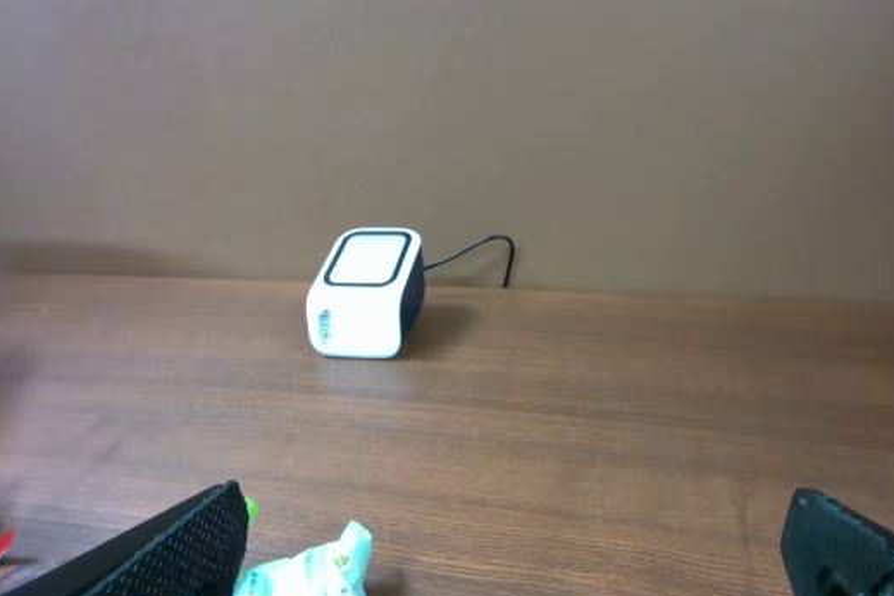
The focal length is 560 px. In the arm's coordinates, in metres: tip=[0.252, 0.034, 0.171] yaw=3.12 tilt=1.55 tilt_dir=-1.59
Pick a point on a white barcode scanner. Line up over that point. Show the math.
White barcode scanner: at (366, 298)
Spot straight below the gripper: below the picture
Error right in the picture ~ -0.139 m
Error up in the picture ~ 0.375 m
Picture right, in the arm's axes = (cos(yaw), sin(yaw)) = (cos(3.12), sin(3.12)) = (-1.000, 0.022)
Picture up, in the arm's axes = (-sin(yaw), cos(yaw)) = (-0.022, -1.000)
Move = error right * picture right + error up * picture up = -0.139 * (-1.000, 0.022) + 0.375 * (-0.022, -1.000) = (0.131, -0.378) m
Goal = tip + move = (0.252, 0.034) + (0.131, -0.378) = (0.383, -0.344) m
Distance to move = sqrt(0.131**2 + (-0.378)**2) = 0.400 m
Lined up before the move (within 0.02 m)? 0.400 >= 0.02, so no
